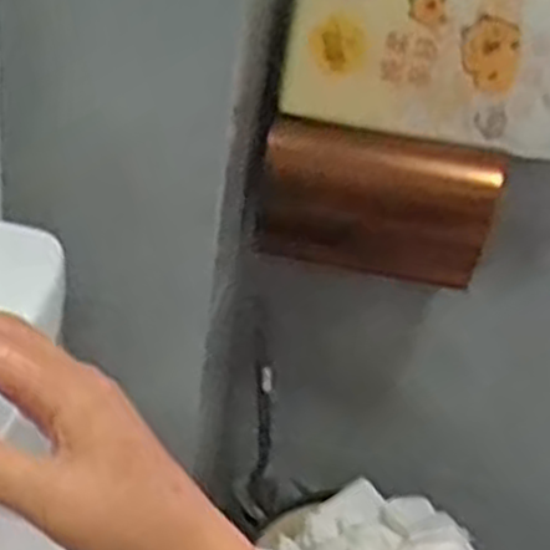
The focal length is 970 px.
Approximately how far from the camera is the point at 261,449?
112.9 centimetres

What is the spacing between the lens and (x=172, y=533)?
1.129 ft

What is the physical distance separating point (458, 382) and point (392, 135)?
1.812ft

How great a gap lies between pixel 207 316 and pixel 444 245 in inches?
8.98

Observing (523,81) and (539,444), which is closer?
(523,81)

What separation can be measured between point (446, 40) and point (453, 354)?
56.9cm

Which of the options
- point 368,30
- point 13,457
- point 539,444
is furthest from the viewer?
point 539,444

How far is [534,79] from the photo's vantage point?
858 mm

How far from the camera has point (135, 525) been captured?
0.339 m

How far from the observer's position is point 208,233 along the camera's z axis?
81.6 centimetres

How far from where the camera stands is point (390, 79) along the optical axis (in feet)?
2.885

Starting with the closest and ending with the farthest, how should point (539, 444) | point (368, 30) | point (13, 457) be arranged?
point (13, 457)
point (368, 30)
point (539, 444)

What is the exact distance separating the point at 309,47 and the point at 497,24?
0.148 metres

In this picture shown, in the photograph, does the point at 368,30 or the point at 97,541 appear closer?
the point at 97,541

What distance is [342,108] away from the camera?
0.893 meters

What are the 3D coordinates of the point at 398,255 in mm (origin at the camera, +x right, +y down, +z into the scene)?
(112, -15, 940)

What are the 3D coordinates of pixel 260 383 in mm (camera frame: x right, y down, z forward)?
(-16, 121, 1078)

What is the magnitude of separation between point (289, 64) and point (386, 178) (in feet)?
0.432

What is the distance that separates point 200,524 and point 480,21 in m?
0.592

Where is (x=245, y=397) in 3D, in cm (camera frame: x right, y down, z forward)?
(-3.2, 13.6, 107.9)

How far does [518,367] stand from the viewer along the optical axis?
49.67 inches

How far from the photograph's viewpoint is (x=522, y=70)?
856mm
